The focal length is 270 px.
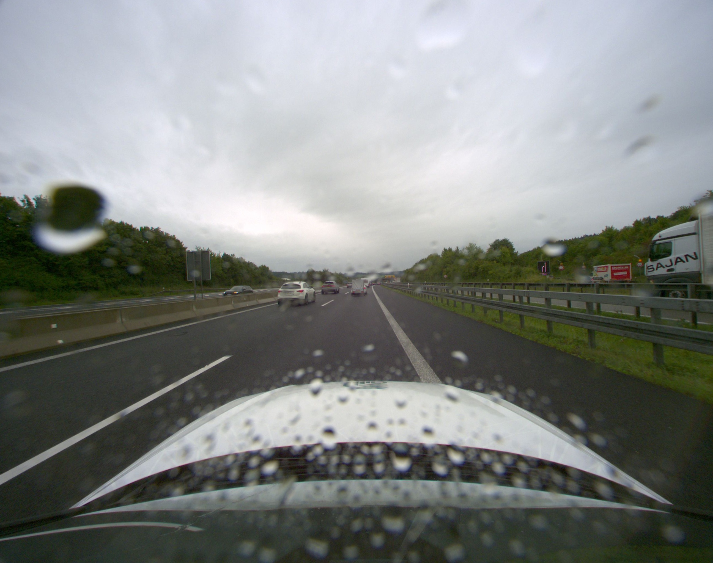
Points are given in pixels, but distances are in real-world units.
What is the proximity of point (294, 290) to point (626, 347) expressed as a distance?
15.3 meters

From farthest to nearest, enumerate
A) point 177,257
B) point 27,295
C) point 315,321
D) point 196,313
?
point 177,257, point 27,295, point 196,313, point 315,321

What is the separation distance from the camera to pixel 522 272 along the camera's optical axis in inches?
1479

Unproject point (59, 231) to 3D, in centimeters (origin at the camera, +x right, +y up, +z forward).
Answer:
(-3751, 589, 3311)

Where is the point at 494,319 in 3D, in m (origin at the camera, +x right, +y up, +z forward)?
(5.21, -1.54, 10.46)

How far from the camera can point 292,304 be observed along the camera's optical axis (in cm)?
1720

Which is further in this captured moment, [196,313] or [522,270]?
[522,270]

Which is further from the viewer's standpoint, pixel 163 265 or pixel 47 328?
pixel 163 265

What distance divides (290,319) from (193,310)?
195 inches

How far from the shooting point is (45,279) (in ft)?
99.0

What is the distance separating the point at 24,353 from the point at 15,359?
1.29 feet

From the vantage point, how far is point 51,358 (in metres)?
5.73

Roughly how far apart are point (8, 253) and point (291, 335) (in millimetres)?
42947

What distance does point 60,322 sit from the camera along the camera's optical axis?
22.6 feet

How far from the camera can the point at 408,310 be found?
13.9 meters

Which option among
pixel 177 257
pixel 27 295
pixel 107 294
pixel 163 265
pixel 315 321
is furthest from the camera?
pixel 177 257

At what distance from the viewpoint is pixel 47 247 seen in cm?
3182

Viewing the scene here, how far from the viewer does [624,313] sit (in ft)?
31.5

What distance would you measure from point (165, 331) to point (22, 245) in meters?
38.6

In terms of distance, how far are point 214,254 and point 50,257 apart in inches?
1649

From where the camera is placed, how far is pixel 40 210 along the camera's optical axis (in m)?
32.7

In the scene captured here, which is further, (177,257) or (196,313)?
(177,257)

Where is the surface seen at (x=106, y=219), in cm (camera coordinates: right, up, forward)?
(-4191, 982, 4390)
